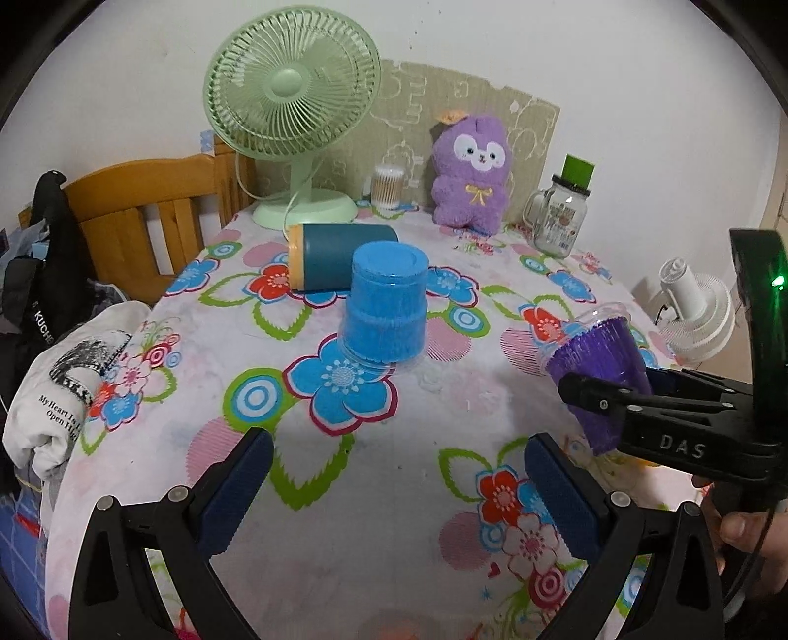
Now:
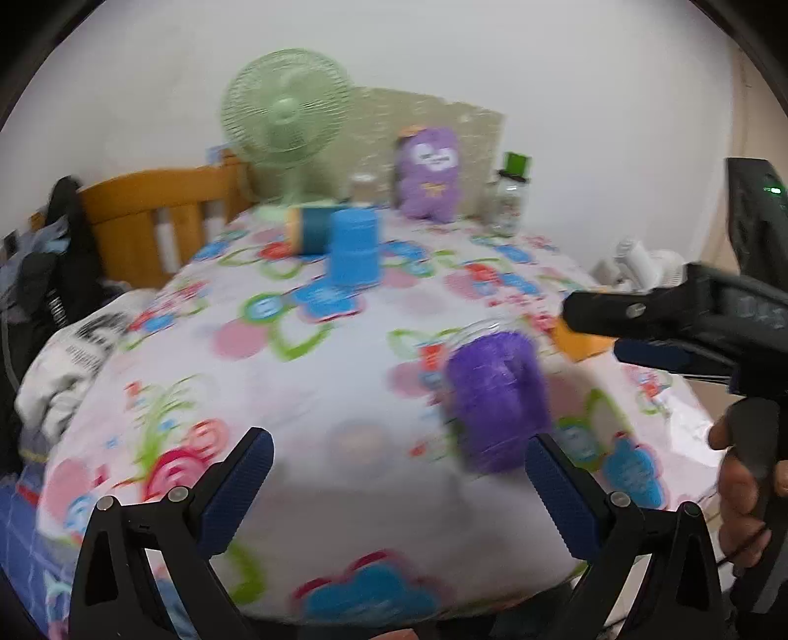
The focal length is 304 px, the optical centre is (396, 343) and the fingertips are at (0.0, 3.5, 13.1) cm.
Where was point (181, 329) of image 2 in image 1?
[145, 427]
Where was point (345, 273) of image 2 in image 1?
[371, 346]
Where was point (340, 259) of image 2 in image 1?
[363, 325]
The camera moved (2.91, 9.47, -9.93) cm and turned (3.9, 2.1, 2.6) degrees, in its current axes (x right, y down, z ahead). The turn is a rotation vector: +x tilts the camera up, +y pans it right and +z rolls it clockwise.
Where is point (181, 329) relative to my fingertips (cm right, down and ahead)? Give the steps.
Match in image 1: (145, 427)
Lens distortion: too large to triangulate
Depth ≈ 24.7 cm
Right of the camera ≈ -21.4 cm
Down from the camera ≈ -1.4 cm
Offset = (right, down, depth) − fingertips = (-21.4, -1.4, 24.7) − (0.0, 3.5, 13.1) = (-21.4, -4.9, 11.6) cm
If I closed now, would that point be between the fingertips? no
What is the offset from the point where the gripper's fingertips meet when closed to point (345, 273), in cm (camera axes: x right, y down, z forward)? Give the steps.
Match in image 1: (371, 346)
Lens distortion: small
With the camera's turn undone = (371, 346) rotated by (-3.9, -2.1, -2.6) degrees = (360, 368)
Disparity in y = 368 − 273 = 95 px
Pixels from centre = 368 − 343 = 25 px
Depth = (focal length × move down − pixels from centre × move ahead) ÷ disparity = (304 × 9.47 − 25 × (-9.93)) ÷ 95 = (2878.88 − (-248.25)) ÷ 95 = 3127.13 ÷ 95 = 32.9 cm
Right of the camera ≈ -5.7 cm
Down from the camera ≈ -7.8 cm
Offset = (right, down, depth) − fingertips = (-5.7, -7.8, 32.9) − (0.0, 3.5, 13.1) = (-5.7, -11.3, 19.8) cm
If I closed now, would that point be between the fingertips? no
